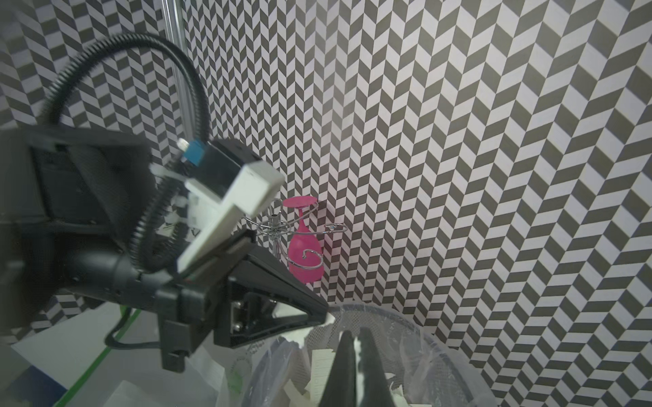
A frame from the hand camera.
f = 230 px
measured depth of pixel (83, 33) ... 49.2 cm
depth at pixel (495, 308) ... 36.8 cm
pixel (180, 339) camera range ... 15.0 cm
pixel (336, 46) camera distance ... 41.6 cm
